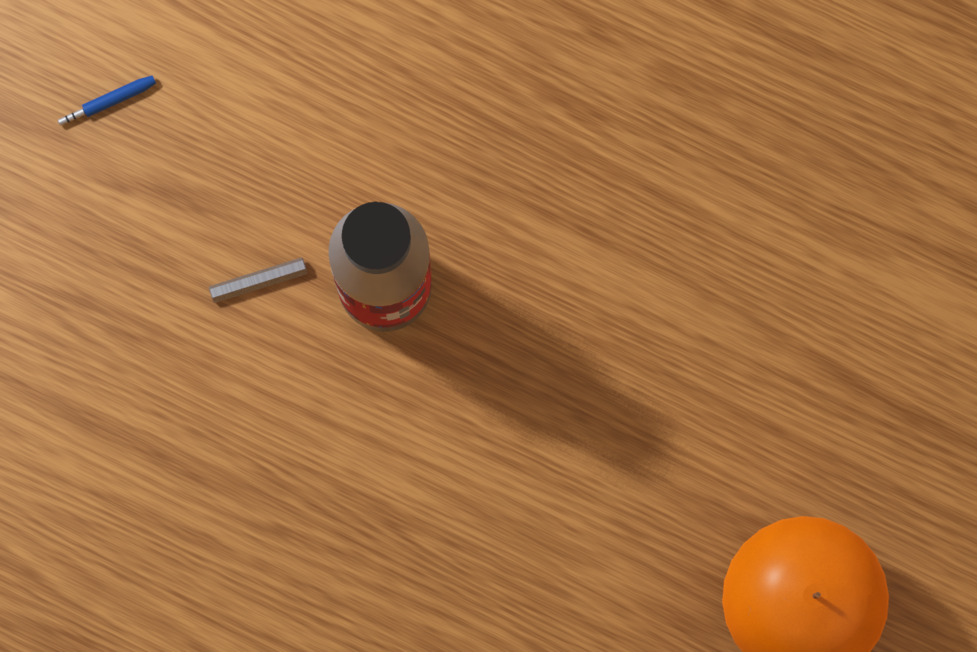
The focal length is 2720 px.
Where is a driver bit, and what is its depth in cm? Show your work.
Location: (258, 280)
Edge pixels: (210, 295), (304, 265)
Apparent size = sqrt((304 - 210)**2 + (295 - 265)**2) = 99 px
Physical size ~ 4.8 cm
Distance = focal length * physical size / apparent size = 2720 * 4.8 / 99 = 131.9 cm
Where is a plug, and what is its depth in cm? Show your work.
Location: (111, 99)
Edge pixels: (59, 122), (153, 79)
Apparent size = sqrt((153 - 59)**2 + (122 - 79)**2) = 103 px
Physical size ~ 5.1 cm
Distance = focal length * physical size / apparent size = 2720 * 5.1 / 103 = 134.7 cm
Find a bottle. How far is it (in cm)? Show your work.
Location: (381, 266)
Edge pixels: (332, 273), (430, 259)
Apparent size = sqrt((430 - 332)**2 + (273 - 259)**2) = 99 px
Physical size ~ 4.4 cm
Distance = focal length * physical size / apparent size = 2720 * 4.4 / 99 = 120.9 cm
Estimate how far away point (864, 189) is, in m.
1.335
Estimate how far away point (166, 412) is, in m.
1.316
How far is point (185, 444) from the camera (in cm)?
131.4
